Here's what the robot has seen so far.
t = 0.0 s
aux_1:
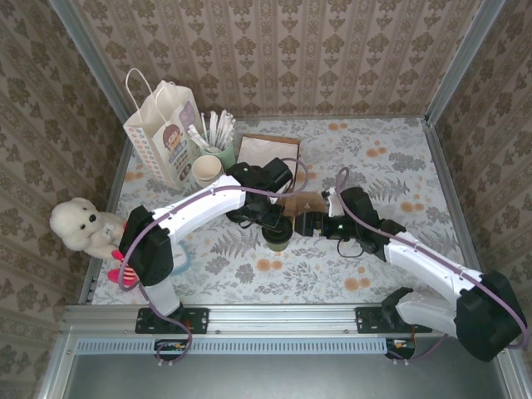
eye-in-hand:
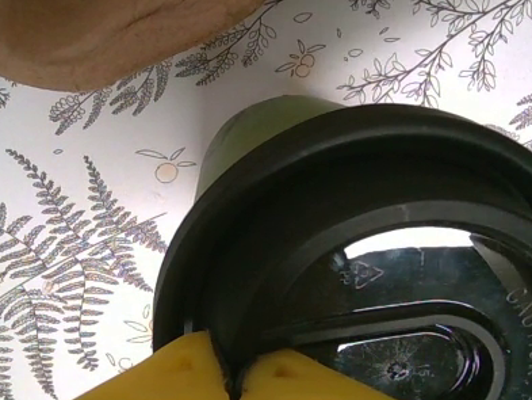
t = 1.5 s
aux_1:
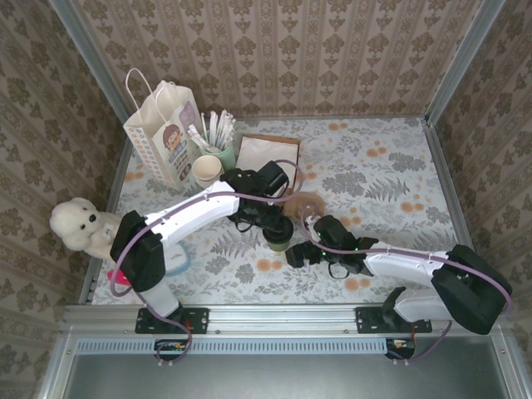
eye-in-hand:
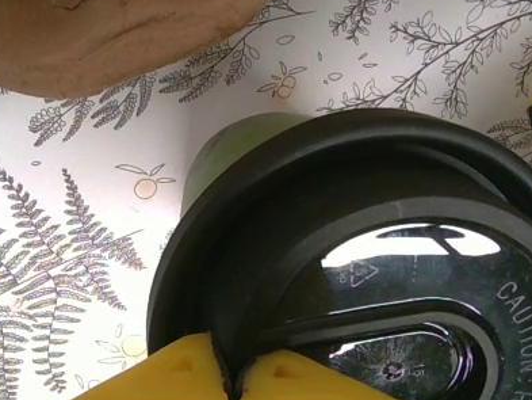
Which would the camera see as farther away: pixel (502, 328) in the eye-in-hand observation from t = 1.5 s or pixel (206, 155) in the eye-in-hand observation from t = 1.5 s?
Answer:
Pixel (206, 155) in the eye-in-hand observation from t = 1.5 s.
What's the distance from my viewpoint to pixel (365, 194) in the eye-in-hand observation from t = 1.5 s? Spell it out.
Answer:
Eighty-four millimetres.
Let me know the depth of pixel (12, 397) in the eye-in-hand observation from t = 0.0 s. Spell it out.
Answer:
Two hundred twenty-four millimetres.
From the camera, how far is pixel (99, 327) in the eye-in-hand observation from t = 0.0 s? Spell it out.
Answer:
Two hundred eighteen millimetres.
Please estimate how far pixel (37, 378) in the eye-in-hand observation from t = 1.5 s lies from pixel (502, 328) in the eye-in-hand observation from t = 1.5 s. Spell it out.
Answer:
One hundred eighty-three millimetres.
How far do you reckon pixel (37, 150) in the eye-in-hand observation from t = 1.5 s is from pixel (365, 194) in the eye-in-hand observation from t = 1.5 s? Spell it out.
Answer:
One hundred forty-two millimetres.
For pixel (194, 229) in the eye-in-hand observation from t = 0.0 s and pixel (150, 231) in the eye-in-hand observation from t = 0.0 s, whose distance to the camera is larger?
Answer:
Pixel (150, 231) in the eye-in-hand observation from t = 0.0 s.
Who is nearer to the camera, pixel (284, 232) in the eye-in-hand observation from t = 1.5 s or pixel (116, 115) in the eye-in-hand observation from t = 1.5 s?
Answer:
Pixel (284, 232) in the eye-in-hand observation from t = 1.5 s.
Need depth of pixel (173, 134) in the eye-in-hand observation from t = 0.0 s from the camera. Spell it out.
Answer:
One hundred ninety-five millimetres.
